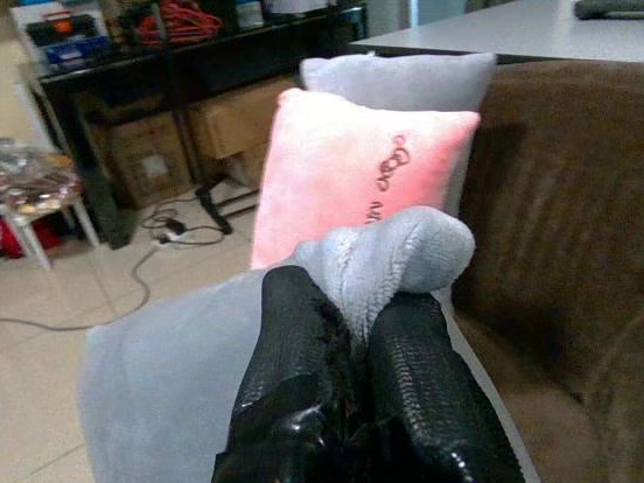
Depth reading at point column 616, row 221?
537 mm
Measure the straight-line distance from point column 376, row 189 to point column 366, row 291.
449 mm
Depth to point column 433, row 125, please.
502 mm
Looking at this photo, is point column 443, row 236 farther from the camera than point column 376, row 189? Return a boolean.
false
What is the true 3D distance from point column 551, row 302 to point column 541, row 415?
141 mm
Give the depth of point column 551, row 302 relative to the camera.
613 mm
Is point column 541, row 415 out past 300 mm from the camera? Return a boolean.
true
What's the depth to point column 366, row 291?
78 mm
